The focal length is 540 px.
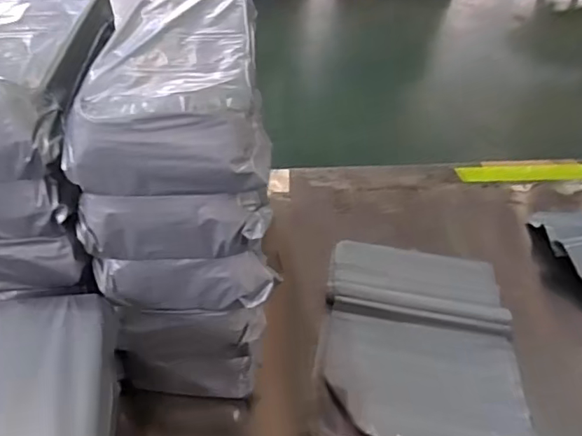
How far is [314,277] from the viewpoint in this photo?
114.7cm

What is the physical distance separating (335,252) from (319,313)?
194 millimetres

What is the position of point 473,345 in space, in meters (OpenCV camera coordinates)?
(0.318, 0.227, 1.004)

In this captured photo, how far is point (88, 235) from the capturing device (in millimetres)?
689

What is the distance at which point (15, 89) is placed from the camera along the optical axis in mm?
611

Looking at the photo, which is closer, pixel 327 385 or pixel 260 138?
pixel 260 138

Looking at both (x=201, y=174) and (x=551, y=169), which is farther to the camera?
(x=551, y=169)

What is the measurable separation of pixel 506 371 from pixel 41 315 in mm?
758

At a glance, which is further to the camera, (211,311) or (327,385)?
(327,385)

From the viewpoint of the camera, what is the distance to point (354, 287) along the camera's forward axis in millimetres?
1136

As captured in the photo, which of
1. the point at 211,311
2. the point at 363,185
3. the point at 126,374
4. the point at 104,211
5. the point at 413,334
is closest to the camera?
the point at 104,211

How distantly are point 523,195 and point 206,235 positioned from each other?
1123 mm

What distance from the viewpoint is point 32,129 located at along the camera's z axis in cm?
62.4

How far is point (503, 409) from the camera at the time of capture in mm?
938

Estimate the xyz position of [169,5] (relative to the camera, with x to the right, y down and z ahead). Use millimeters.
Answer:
(-218, -378, 959)

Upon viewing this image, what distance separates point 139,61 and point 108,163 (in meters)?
0.198

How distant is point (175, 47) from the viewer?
2.597 feet

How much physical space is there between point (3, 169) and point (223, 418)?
1.881 ft

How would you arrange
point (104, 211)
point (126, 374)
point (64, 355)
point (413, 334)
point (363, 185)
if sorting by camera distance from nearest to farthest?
point (64, 355)
point (104, 211)
point (126, 374)
point (413, 334)
point (363, 185)

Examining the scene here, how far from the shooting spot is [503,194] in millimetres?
1577

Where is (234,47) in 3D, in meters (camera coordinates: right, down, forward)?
(-0.083, -0.243, 0.781)

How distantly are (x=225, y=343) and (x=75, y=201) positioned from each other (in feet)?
1.032

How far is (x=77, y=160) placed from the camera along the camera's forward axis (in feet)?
2.019
